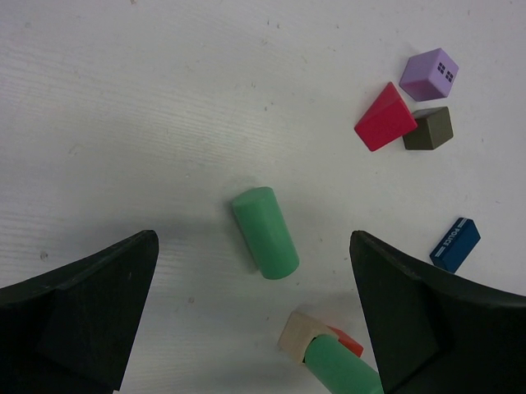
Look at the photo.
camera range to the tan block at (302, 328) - 24 cm
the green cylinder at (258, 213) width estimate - 3 cm
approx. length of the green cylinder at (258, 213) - 6 cm
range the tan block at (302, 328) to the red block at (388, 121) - 18 cm
